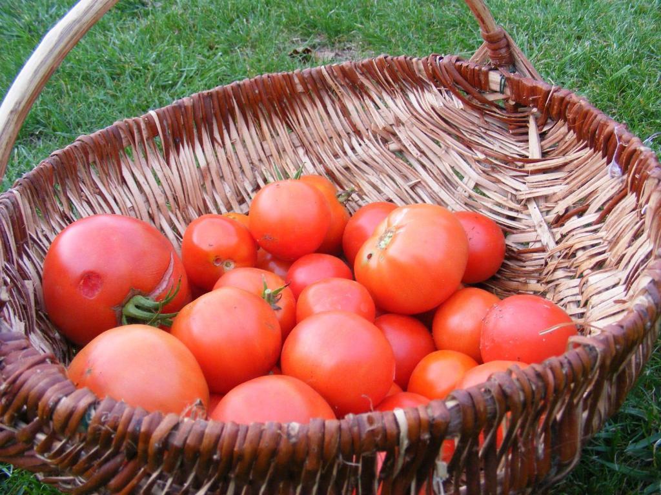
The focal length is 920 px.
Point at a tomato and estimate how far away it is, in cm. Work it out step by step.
Pixel: (110, 275)
Endpoints: (44, 291), (180, 259)
Size in pixels = sqrt((180 - 44)^2 + (291 - 259)^2) = 140 px
Physical size ≈ 8.8 cm
Distance from the camera = focal length * physical size / size in pixels = 920 * 8.8 / 140 = 57.8 cm
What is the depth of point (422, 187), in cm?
74.5
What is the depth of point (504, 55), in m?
0.716
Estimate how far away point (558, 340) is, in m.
0.545
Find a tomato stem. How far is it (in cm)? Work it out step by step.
Pixel: (149, 309)
Endpoints: (121, 317), (178, 291)
Size in pixels = sqrt((178 - 121)^2 + (317 - 291)^2) = 63 px
Physical size ≈ 3.9 cm
Distance from the camera = focal length * physical size / size in pixels = 920 * 3.9 / 63 = 57.0 cm
